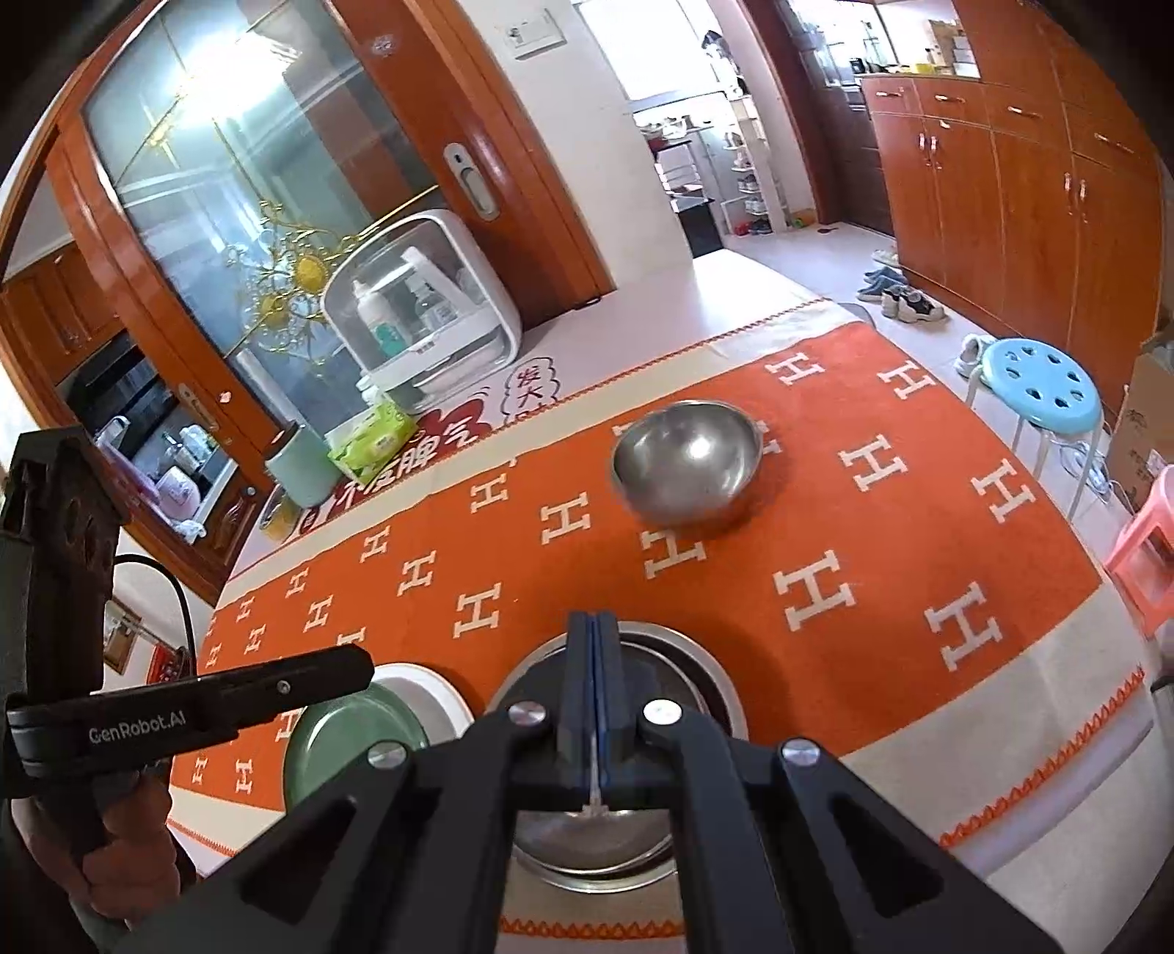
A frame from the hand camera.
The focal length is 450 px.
The steel bowl seen at (682, 465) — how wide is it in reality (cm)? Number only. -> 10.6
What depth does the camera see the steel bowl seen at (682, 465) at (cm)? Number only. -> 33.1
